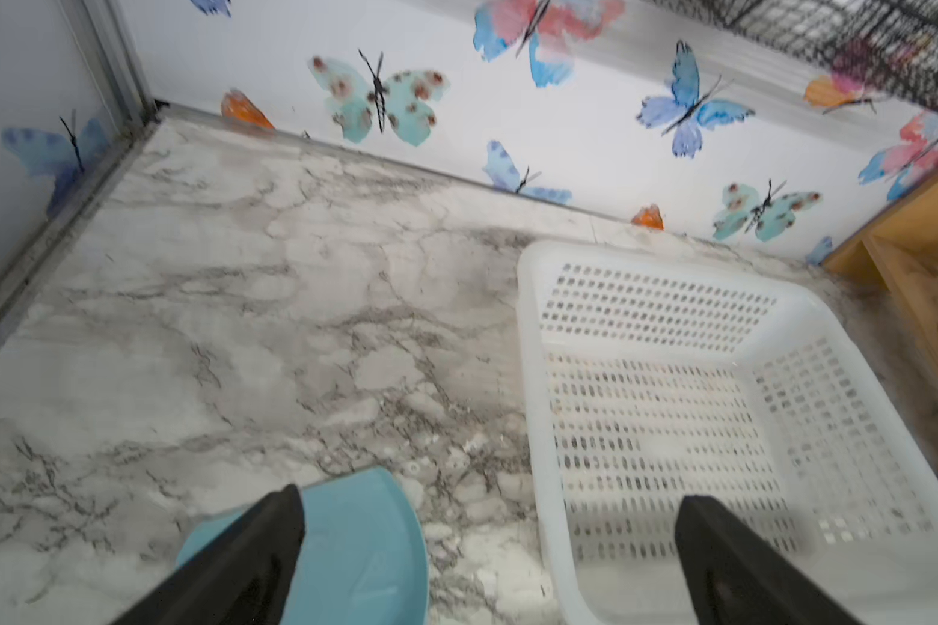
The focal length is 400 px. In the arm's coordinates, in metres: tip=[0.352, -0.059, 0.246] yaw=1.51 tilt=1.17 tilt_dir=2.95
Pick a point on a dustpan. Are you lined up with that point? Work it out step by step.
Dustpan: pixel (360, 545)
Spot straight below the gripper: (385, 592)
Error right in the image ≈ -0.019 m
Error up in the image ≈ 0.023 m
Image right, in the arm's axes = (cos(yaw), sin(yaw)) = (cos(1.51), sin(1.51)) = (0.061, 0.998)
Image up, in the arm's axes = (-sin(yaw), cos(yaw)) = (-0.998, 0.061)
Move = error right × image right + error up × image up = -0.019 × (0.061, 0.998) + 0.023 × (-0.998, 0.061) = (-0.024, -0.018) m
Target = tip + move = (0.352, -0.059) + (-0.024, -0.018) = (0.328, -0.077) m
Distance to move = √((-0.024)² + (-0.018)²) = 0.030 m
Lined up (within 0.02 m)? 0.030 ≥ 0.02, so no
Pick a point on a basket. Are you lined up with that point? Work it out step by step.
Basket: pixel (528, 353)
Spot straight below the gripper: (385, 592)
Error right in the image ≈ 0.070 m
Error up in the image ≈ 0.121 m
Image right, in the arm's axes = (cos(yaw), sin(yaw)) = (cos(1.51), sin(1.51)) = (0.061, 0.998)
Image up, in the arm's axes = (-sin(yaw), cos(yaw)) = (-0.998, 0.061)
Move = error right × image right + error up × image up = 0.070 × (0.061, 0.998) + 0.121 × (-0.998, 0.061) = (-0.116, 0.077) m
Target = tip + move = (0.352, -0.059) + (-0.116, 0.077) = (0.236, 0.018) m
Distance to move = √((-0.116)² + 0.077²) = 0.139 m
Lined up (within 0.02 m)? 0.139 ≥ 0.02, so no
